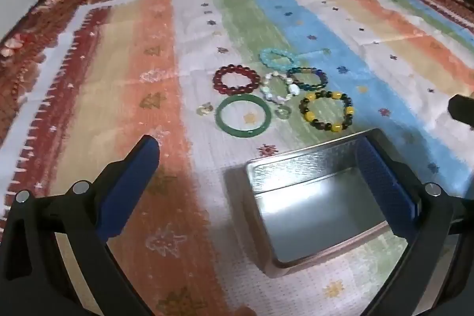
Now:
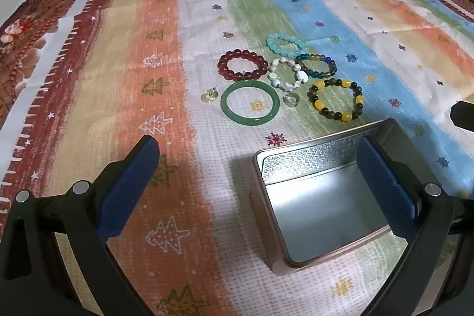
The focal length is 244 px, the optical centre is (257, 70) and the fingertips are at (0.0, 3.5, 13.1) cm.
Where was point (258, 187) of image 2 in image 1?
[249, 195]
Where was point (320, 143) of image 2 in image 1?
[308, 154]
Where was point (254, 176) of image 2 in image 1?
[246, 185]
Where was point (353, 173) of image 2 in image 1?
[343, 180]
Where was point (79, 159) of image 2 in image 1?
[81, 171]
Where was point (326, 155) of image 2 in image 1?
[315, 164]
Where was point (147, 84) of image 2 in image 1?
[145, 99]
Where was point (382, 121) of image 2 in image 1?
[369, 132]
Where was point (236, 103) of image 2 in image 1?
[230, 116]
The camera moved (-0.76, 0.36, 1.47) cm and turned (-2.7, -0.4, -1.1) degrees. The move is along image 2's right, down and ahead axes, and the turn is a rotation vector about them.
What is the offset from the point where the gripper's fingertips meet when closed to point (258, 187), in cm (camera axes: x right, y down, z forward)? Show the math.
Same point in image 1: (249, 195)
Lens distortion: too large to triangulate
Depth ≈ 15.8 cm
Right of the camera ≈ 0.1 cm
Down from the camera ≈ 8.2 cm
From the fingertips = (right, down, depth) − fingertips = (0.1, 8.2, 15.8) − (0.0, 3.5, 13.1) = (0.1, 4.7, 2.7) cm
Between the fingers? no
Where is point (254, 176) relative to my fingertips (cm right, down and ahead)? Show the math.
Same point in image 1: (246, 185)
Lens distortion: too large to triangulate
Depth ≈ 16.7 cm
Right of the camera ≈ -0.2 cm
Down from the camera ≈ 7.7 cm
From the fingertips = (right, down, depth) − fingertips = (-0.2, 7.7, 16.7) − (0.0, 3.5, 13.1) = (-0.2, 4.2, 3.6) cm
Between the fingers? no
